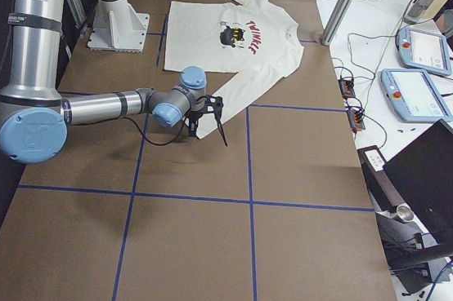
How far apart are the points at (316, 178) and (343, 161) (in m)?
0.127
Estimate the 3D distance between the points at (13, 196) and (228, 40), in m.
1.088
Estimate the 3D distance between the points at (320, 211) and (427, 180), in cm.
31.0
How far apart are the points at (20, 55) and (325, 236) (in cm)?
97.1
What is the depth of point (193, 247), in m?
0.927
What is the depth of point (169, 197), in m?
1.012
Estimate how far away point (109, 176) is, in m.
1.057
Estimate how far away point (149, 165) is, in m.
1.082
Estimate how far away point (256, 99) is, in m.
1.256
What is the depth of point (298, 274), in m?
0.884
